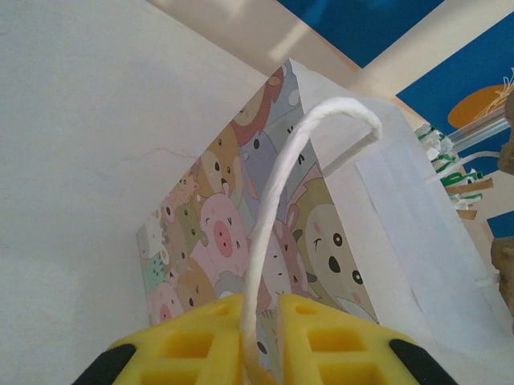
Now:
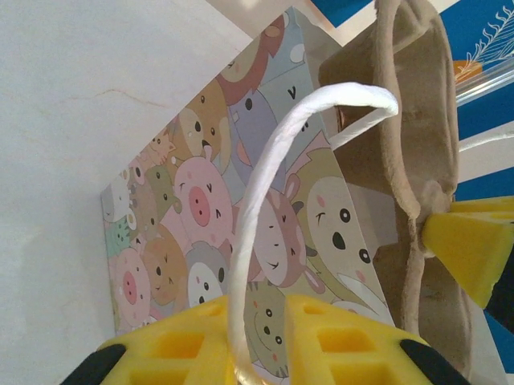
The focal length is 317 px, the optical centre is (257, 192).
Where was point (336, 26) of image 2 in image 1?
[362, 67]
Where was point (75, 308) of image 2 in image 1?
hidden
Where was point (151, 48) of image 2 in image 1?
[190, 108]
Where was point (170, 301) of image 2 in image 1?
hidden
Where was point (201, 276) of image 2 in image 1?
hidden
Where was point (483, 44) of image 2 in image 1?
out of view
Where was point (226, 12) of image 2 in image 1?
[257, 66]
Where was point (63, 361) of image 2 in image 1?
out of view
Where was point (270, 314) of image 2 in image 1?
hidden
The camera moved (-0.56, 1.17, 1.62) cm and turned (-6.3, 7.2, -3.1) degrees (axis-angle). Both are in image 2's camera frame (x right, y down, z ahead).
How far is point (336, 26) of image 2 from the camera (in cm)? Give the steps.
Match in image 1: (362, 67)
Lens distortion: small
With the camera's turn undone = (362, 67) rotated by (6.3, -7.2, 3.1) degrees = (331, 35)
Parallax in y = 35 - 26 = 9 px, too small to triangulate
Estimated depth: about 65.6 cm
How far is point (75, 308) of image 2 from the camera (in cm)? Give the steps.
Match in image 1: hidden, so can't triangulate
Estimated depth: about 27.3 cm
